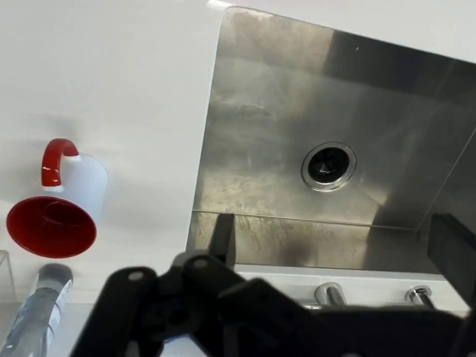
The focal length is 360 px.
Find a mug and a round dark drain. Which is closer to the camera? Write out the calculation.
Mug: pixel (52, 218), depth ≈ 43.7 cm
Round dark drain: pixel (328, 169), depth ≈ 76.0 cm
Comparison: 43.7 < 76.0
Answer: mug
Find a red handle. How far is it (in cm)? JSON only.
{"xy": [61, 147], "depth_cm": 39.2}
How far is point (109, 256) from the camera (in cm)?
57.7
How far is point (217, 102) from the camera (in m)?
0.638
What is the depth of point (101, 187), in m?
0.473
